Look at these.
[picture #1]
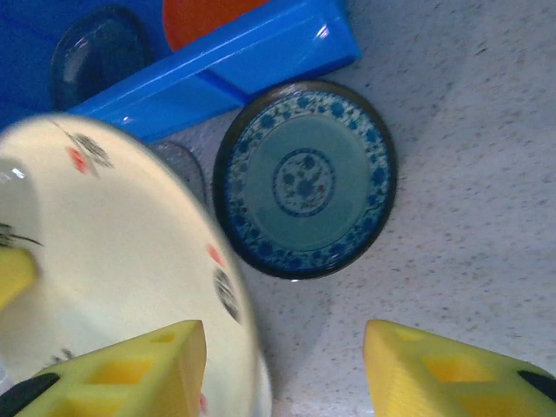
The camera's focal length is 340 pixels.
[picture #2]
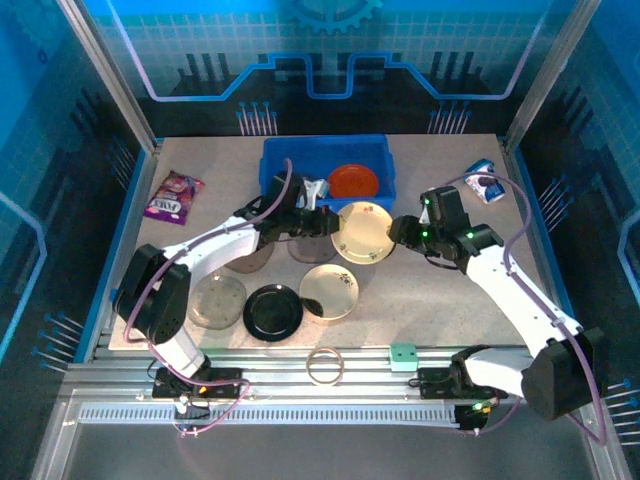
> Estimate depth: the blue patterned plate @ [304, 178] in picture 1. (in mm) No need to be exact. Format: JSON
{"estimate_mm": 266}
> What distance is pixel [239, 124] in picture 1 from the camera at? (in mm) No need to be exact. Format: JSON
{"estimate_mm": 284}
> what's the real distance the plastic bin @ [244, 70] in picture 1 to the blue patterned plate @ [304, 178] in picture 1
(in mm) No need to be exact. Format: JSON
{"estimate_mm": 90}
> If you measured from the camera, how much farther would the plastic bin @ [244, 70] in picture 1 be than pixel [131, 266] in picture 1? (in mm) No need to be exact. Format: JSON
{"estimate_mm": 91}
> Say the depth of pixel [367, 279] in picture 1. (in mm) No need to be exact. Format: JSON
{"estimate_mm": 242}
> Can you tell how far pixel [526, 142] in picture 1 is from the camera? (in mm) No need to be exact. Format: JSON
{"estimate_mm": 203}
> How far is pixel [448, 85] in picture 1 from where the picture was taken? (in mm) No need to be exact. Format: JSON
{"estimate_mm": 225}
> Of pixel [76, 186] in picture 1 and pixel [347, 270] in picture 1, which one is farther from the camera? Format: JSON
{"estimate": "pixel [347, 270] in picture 1"}
